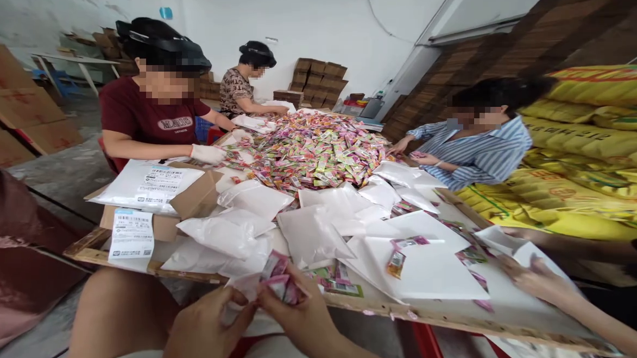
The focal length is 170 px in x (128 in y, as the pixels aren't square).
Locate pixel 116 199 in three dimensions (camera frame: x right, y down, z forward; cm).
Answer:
(-41.2, 5.9, 25.1)

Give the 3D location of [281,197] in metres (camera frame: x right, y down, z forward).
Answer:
(-0.124, 0.081, 0.546)

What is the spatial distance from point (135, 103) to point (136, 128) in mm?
115

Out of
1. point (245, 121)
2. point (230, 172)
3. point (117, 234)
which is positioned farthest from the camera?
point (245, 121)

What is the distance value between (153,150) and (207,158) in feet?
0.612

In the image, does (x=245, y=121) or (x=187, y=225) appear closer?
(x=187, y=225)

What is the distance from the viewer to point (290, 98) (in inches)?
73.88

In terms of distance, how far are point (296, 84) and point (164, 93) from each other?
162.83 inches

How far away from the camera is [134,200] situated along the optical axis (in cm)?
26.6

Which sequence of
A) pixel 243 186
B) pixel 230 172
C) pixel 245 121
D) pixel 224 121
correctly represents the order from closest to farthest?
pixel 243 186 < pixel 230 172 < pixel 224 121 < pixel 245 121

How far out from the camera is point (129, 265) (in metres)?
0.257

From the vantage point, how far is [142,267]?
0.263m

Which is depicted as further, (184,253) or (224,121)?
(224,121)

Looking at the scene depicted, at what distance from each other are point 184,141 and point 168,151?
0.243m

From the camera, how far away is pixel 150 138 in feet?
1.768

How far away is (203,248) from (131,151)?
499 millimetres

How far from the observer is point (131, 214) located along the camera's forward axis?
255 millimetres

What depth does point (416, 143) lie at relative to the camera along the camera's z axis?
2513 millimetres

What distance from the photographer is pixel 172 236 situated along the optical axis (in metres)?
0.291

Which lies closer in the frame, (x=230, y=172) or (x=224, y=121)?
(x=230, y=172)

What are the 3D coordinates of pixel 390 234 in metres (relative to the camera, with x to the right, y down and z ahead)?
(0.210, 0.233, 0.616)

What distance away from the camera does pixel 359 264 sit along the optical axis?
483 mm

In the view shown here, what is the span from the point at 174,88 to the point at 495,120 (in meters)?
1.458
